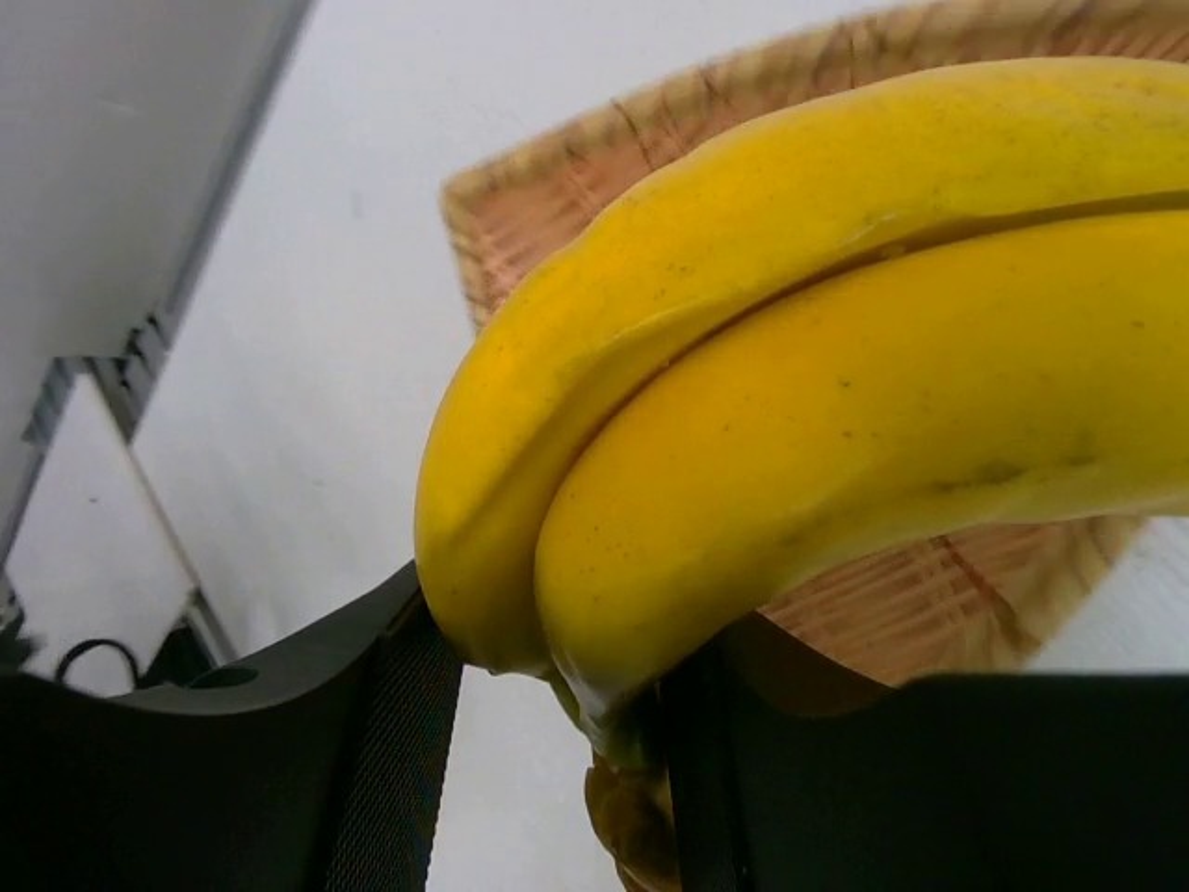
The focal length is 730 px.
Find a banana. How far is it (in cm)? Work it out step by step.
Pixel: (993, 380)
Opposite edges: (815, 286), (912, 540)
Size in the image = sqrt((912 - 815)^2 + (540 - 286)^2) = 272 px
Physical size ≈ 2.7 cm
Depth = focal length * physical size / size in the image = 730 * 2.7 / 272 = 7.2 cm
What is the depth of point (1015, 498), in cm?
6.9
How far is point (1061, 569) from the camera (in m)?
0.168
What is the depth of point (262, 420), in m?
0.390
